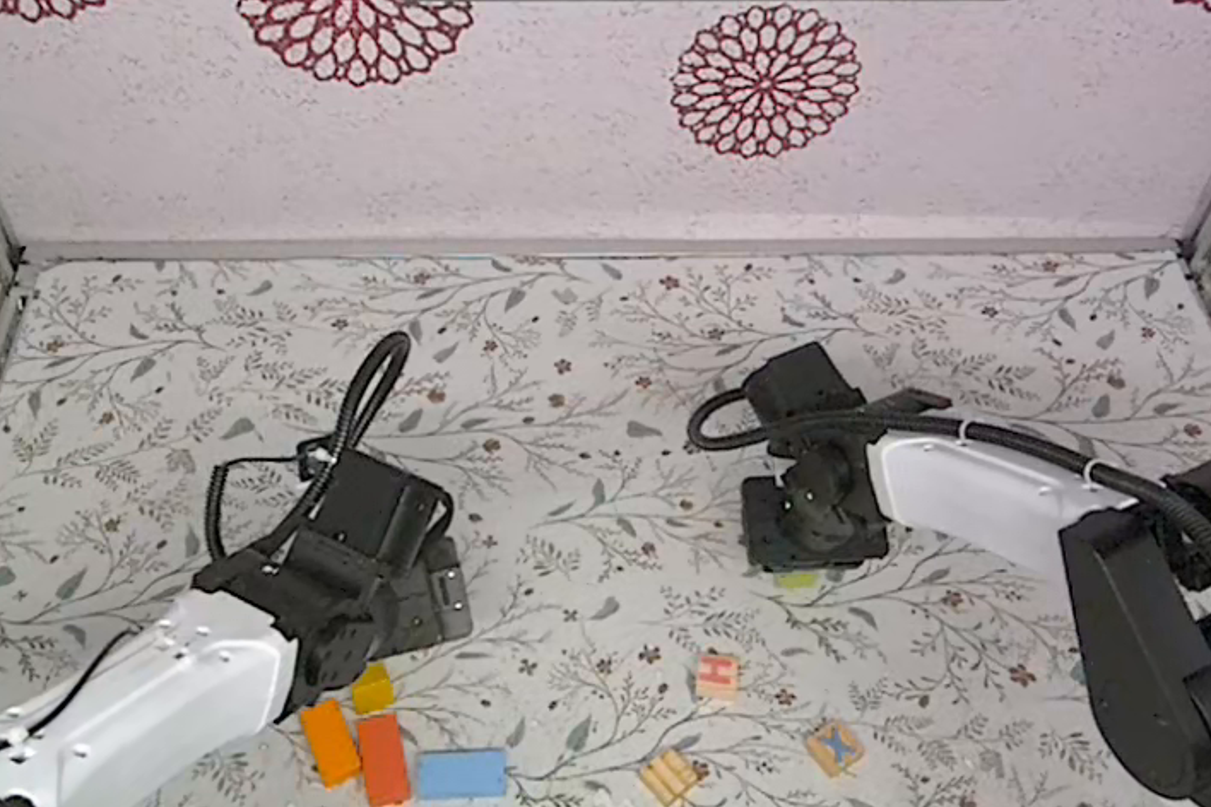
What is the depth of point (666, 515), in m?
1.049
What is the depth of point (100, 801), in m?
0.511
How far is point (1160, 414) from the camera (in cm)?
111.8
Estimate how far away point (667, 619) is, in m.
0.990
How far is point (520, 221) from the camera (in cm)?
126.6
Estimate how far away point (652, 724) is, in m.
0.934
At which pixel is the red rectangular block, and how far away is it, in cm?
(378, 739), 92.1 cm
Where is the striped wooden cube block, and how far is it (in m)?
(669, 775), 0.894 m
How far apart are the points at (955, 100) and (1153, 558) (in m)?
0.703
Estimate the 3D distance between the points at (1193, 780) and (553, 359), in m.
0.703
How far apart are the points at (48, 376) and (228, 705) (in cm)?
65.3
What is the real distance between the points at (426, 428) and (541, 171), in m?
0.291
